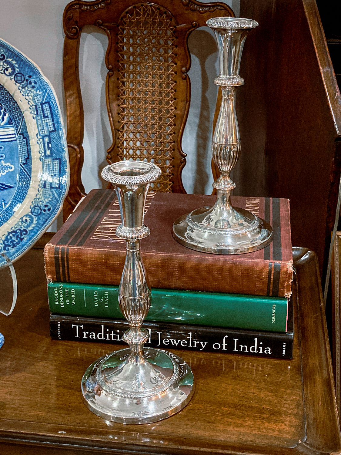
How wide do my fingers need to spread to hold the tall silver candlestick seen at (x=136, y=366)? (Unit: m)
0.106 metres

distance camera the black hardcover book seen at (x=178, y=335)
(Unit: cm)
101.9 centimetres

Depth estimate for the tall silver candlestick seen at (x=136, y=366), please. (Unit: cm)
94.4 centimetres

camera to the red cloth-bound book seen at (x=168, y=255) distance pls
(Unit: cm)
99.9 centimetres

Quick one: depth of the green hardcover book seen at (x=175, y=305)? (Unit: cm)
100.8 centimetres

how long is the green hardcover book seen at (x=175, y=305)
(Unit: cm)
29.1 centimetres

